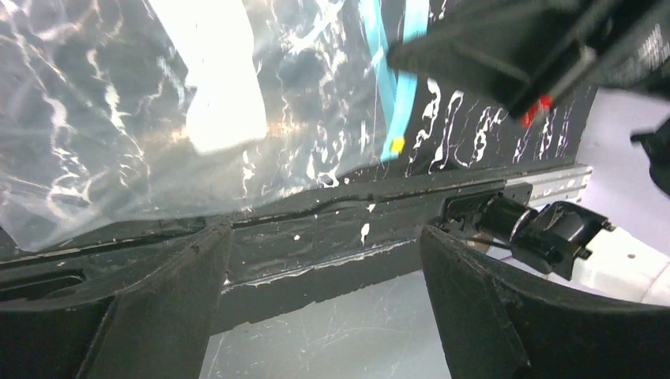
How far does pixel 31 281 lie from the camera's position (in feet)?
0.83

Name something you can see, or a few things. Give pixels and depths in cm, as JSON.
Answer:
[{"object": "zip-top bag", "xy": [95, 118], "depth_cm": 23.7}]

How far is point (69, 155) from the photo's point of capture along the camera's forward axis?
23.7cm

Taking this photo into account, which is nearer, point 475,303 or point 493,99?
point 475,303

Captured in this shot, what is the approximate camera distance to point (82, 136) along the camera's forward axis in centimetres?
23.7

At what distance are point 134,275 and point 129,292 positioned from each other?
13mm

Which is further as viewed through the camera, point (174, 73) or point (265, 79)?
point (265, 79)

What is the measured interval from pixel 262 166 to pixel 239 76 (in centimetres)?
8.1

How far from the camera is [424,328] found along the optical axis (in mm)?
564

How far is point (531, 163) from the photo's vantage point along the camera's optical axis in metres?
0.54

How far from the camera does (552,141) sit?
0.55 metres

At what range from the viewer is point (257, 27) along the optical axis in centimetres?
26.7

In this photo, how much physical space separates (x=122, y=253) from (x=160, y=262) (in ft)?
0.73

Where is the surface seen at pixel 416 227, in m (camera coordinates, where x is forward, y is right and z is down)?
(0.457, 0.117, 0.047)

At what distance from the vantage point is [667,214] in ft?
1.83

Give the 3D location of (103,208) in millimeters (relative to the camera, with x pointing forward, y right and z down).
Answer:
(260, -173, 12)

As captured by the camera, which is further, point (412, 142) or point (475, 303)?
point (412, 142)

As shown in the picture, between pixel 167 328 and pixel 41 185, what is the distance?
215 mm
